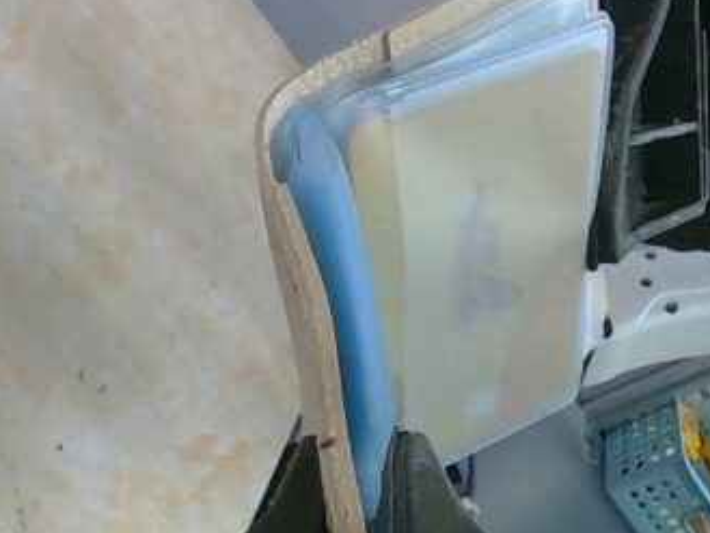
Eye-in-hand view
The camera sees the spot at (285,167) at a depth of 126 mm.
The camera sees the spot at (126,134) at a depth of 515 mm.
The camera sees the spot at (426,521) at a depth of 107 mm.
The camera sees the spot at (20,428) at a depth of 367 mm.
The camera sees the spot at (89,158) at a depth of 480 mm.
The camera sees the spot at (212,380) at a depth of 476 mm.
